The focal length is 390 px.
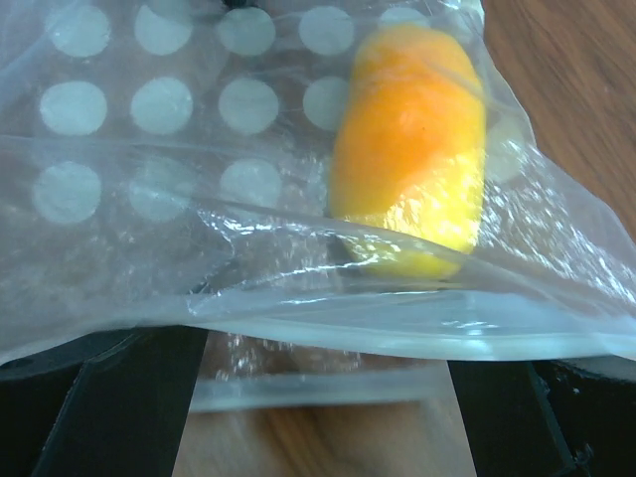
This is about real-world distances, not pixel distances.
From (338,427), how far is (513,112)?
178mm

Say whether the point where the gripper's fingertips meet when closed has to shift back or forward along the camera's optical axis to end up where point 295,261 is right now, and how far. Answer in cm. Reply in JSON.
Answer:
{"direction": "forward", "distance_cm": 2.1}

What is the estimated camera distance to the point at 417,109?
0.165 meters

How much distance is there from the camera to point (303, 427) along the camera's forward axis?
0.171 metres

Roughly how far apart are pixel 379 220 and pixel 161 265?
3.88 inches

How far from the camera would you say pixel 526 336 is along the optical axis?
9.1cm

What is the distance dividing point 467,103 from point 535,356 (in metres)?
0.125

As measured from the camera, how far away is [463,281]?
170 mm

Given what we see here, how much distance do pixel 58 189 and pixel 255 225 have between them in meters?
0.094

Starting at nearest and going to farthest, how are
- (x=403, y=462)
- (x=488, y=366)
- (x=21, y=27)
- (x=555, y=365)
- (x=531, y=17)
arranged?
(x=555, y=365) < (x=488, y=366) < (x=403, y=462) < (x=21, y=27) < (x=531, y=17)

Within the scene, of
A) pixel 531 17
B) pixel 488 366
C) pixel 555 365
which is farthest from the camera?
pixel 531 17

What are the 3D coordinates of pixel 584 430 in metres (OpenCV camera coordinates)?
(0.043, 0.031, 0.065)

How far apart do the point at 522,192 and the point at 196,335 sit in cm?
16.0

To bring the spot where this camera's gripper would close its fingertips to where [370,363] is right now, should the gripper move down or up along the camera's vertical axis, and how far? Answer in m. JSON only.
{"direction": "down", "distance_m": 0.036}

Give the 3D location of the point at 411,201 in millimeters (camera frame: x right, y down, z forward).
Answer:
(35, -18, 158)

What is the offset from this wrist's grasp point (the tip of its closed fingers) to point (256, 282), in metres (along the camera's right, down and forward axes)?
(-0.028, -0.002, 0.017)

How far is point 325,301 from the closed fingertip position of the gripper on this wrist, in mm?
14

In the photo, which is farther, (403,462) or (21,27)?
(21,27)

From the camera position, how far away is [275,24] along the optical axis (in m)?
0.201

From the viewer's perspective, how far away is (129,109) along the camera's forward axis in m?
0.192

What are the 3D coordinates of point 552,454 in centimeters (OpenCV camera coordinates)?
(4.3, 4.0, 7.4)

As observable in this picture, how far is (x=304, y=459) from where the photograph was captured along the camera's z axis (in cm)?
16.9

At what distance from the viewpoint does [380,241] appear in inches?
6.29

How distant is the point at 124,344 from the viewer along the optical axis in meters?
0.087

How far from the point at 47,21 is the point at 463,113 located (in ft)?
0.688

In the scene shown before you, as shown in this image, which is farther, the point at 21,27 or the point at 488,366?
the point at 21,27

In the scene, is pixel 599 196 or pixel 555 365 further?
pixel 599 196
